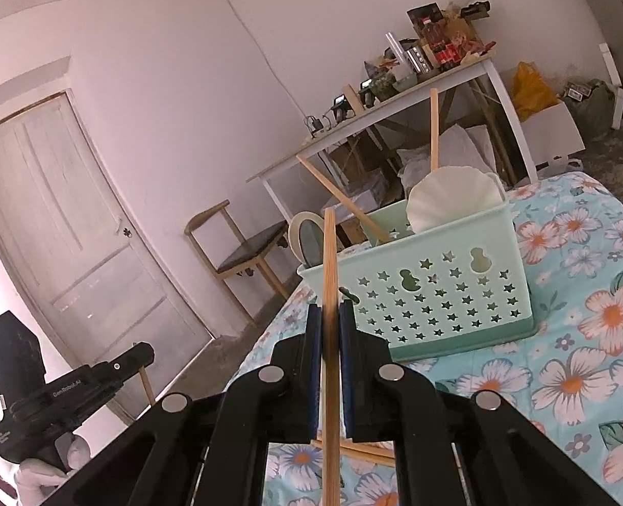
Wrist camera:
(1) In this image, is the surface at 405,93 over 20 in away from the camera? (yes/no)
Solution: yes
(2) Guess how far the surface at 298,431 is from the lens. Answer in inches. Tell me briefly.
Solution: From the lens, the surface at 298,431 is about 2.7 in away.
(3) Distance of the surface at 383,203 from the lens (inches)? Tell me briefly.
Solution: The surface at 383,203 sits 57.4 in from the camera.
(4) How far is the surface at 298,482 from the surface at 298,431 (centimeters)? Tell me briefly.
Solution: The 3D distance between the surface at 298,482 and the surface at 298,431 comes to 21.8 cm.
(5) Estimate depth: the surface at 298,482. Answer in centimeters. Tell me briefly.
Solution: From the viewpoint of this photo, the surface at 298,482 is 22.2 cm away.
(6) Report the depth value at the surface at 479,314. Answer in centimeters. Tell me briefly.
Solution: In camera coordinates, the surface at 479,314 has a depth of 23.9 cm.
